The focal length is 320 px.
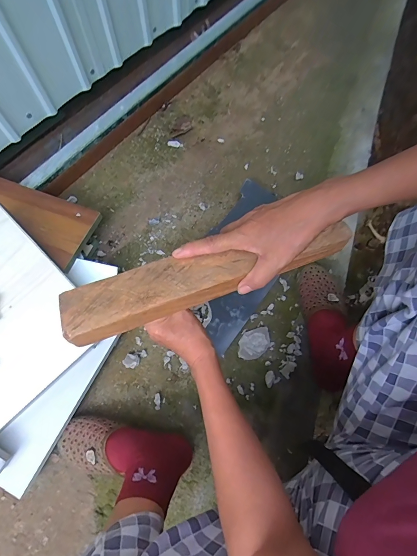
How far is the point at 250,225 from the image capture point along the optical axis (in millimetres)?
315

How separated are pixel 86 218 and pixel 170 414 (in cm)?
38.6

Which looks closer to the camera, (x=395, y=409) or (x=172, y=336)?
(x=395, y=409)

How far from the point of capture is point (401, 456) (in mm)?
320

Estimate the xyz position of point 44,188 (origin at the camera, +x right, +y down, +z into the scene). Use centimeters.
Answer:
(-33.7, -18.3, 64.6)

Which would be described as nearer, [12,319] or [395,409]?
[395,409]

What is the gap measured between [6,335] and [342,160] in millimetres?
770

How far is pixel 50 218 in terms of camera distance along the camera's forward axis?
57.7 centimetres

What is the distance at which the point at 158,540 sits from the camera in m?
0.312

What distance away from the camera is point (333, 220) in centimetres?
28.8

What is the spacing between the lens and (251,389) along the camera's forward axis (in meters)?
0.576

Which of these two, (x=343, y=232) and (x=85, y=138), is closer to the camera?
(x=343, y=232)

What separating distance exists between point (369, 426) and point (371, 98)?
2.772 feet

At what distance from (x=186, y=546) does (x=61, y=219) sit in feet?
1.710

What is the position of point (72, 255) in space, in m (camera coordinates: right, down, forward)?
(-0.238, -0.040, 0.552)

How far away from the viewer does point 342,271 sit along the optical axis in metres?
0.653

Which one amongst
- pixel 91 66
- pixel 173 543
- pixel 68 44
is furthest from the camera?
pixel 91 66

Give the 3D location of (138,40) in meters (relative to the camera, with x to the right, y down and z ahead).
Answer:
(-0.153, -0.515, 0.683)

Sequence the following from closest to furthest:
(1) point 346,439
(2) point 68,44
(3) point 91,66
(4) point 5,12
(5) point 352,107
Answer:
(1) point 346,439 < (4) point 5,12 < (2) point 68,44 < (3) point 91,66 < (5) point 352,107

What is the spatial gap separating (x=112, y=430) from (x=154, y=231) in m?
0.377

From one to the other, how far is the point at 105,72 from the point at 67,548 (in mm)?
885

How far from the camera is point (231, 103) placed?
2.561 ft

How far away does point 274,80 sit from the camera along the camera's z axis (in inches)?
31.97
